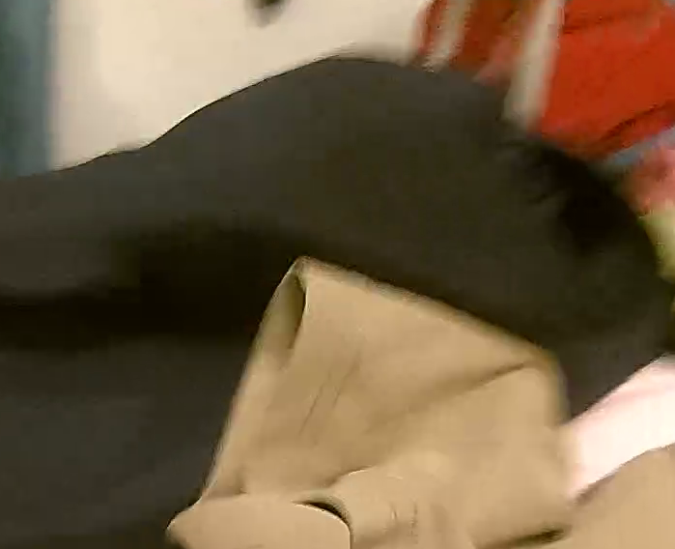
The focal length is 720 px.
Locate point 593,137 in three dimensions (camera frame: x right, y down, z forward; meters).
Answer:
(0.361, -0.208, 0.988)

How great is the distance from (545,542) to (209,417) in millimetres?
128

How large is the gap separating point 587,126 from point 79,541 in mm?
944

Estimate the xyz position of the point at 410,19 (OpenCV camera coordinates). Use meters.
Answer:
(0.139, -0.500, 1.345)

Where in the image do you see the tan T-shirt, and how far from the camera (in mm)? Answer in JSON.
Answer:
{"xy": [402, 438], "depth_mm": 242}

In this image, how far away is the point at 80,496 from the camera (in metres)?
0.211

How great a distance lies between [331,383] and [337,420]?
1.3cm

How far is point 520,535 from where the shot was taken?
235 mm

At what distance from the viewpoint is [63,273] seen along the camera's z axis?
9.25 inches

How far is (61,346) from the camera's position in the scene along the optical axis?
0.238 metres

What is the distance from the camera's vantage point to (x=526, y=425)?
25.0 cm

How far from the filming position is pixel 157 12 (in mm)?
1394

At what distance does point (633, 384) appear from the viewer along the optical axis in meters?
0.385

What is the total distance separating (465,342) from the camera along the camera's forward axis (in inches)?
10.01
